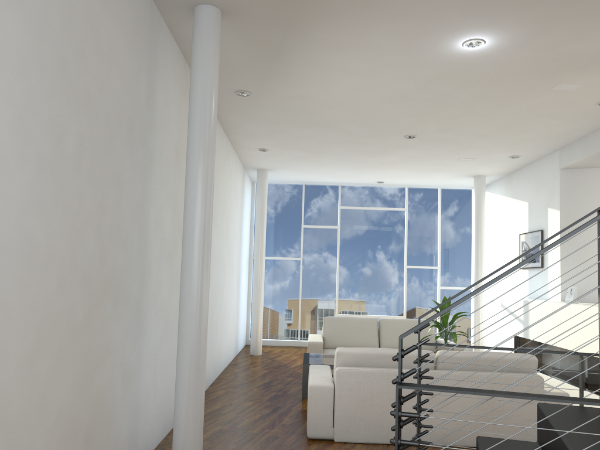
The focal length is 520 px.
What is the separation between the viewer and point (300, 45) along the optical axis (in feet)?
10.3

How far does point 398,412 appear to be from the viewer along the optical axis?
4.74 ft

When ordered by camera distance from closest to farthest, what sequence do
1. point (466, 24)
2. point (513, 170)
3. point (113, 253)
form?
point (113, 253), point (466, 24), point (513, 170)

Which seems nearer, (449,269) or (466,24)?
(466,24)

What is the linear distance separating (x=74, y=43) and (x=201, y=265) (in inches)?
46.6

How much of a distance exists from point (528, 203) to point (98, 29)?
210 inches

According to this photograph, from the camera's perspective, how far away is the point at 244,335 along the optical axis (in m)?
7.42

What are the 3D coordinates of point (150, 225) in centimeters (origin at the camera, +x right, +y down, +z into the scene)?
(-79, -7, 275)

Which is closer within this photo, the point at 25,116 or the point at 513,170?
the point at 25,116

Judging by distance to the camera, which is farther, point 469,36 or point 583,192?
point 583,192

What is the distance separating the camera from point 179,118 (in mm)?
3292

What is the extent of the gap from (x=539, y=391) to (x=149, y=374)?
2.32 metres

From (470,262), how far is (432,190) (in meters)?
1.21

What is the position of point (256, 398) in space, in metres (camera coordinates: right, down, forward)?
(-0.36, 1.31, 4.28)

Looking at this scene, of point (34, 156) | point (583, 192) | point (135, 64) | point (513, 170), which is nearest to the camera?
point (34, 156)

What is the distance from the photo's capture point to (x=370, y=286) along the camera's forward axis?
772 cm

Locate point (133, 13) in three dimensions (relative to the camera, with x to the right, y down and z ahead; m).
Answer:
(-0.77, -1.04, 2.40)

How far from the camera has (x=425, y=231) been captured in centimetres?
778

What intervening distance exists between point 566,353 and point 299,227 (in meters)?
5.76

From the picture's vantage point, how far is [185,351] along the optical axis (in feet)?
8.45

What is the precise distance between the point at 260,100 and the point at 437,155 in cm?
246

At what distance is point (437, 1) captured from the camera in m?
2.61

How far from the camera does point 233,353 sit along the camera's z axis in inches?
247
